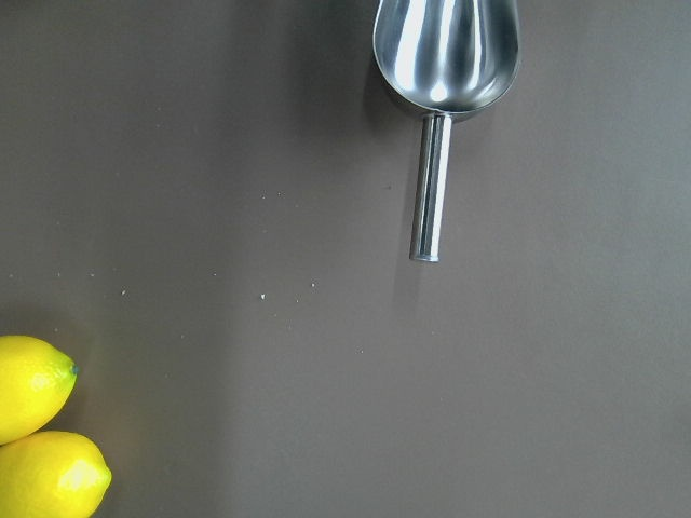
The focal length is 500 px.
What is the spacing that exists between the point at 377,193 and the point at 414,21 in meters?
0.12

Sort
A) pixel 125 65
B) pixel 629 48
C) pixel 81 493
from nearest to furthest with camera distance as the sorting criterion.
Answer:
pixel 81 493 < pixel 125 65 < pixel 629 48

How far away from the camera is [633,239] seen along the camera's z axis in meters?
0.38

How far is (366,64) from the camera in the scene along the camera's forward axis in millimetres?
358

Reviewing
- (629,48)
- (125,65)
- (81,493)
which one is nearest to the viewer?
(81,493)

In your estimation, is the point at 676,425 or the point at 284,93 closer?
the point at 284,93

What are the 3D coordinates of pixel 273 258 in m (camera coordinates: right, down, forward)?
(-0.053, 0.001, 0.360)

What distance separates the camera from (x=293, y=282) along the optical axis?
0.36 metres

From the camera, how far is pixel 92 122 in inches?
13.62

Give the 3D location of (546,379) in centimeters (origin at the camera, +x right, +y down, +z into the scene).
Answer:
(15.2, 9.3, 38.0)

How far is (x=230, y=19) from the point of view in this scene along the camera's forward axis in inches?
13.75

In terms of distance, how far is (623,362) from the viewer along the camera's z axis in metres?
0.38

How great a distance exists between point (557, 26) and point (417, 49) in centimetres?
11.5

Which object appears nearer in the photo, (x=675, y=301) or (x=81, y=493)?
(x=81, y=493)

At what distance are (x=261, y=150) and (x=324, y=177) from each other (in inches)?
1.90

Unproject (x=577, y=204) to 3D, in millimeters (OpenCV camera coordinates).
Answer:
(173, -40, 375)

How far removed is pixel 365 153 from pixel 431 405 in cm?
19.3

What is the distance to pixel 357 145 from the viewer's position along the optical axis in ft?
1.18

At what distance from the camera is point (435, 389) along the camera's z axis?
0.37 m

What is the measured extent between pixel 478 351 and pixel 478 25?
230mm

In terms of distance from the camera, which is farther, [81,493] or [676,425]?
[676,425]

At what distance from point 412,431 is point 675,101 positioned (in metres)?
0.32

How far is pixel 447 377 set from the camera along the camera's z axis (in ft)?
1.23
